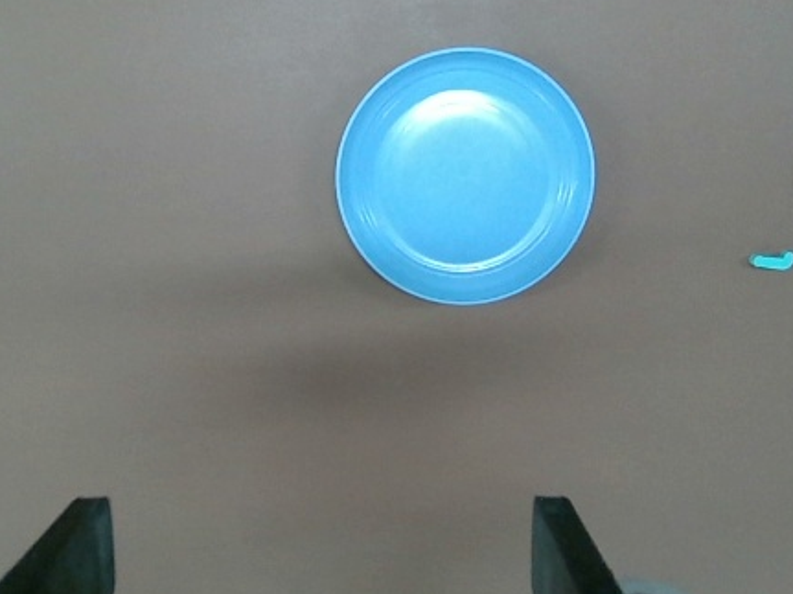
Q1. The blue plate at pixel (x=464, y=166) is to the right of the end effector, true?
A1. Yes

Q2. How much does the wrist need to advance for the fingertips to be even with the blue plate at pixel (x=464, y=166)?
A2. 15.9 in

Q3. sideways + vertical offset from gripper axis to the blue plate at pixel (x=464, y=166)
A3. Right by 3.3 in; up by 3.4 in

